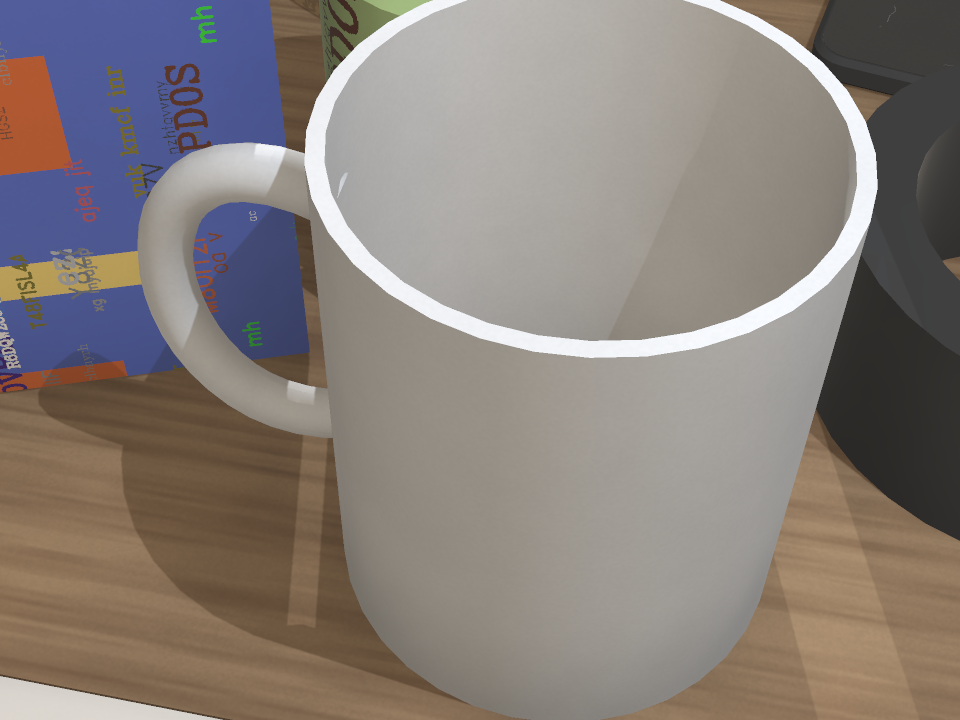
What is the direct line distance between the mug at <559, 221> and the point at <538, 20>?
Approximately 4.9 centimeters
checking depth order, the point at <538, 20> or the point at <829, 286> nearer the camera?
The point at <829, 286>
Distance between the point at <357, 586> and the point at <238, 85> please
Approximately 9.8 centimeters
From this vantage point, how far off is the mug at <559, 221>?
Approximately 29.4 centimeters
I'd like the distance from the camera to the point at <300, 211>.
Approximately 24.5 centimeters
